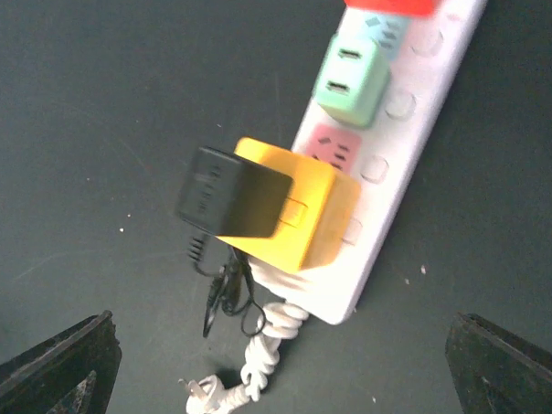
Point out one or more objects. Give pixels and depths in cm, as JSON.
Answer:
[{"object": "black plug", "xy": [232, 196], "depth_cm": 15.4}, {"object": "socket", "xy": [391, 194], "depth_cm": 22.0}]

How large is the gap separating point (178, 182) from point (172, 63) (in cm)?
12.0

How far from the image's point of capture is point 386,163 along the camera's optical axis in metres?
0.223

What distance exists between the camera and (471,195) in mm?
227

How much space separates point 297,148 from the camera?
25.1cm

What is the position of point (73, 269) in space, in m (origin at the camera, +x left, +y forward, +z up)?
(0.226, 0.394, -0.069)

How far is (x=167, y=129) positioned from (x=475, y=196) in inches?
10.64

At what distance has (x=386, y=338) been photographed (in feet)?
0.797

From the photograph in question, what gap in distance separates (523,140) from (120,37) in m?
0.394

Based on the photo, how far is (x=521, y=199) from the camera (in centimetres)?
21.5

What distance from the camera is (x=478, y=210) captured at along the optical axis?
0.738 ft

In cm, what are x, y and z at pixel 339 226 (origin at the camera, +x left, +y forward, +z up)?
(-3.8, 21.3, -1.1)

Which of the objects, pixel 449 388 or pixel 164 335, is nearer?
pixel 449 388

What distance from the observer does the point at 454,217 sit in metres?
0.231

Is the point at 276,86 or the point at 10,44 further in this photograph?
the point at 10,44

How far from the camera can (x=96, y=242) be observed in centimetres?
38.0

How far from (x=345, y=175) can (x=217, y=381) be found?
19.8cm

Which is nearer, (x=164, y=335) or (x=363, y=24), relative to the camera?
(x=363, y=24)
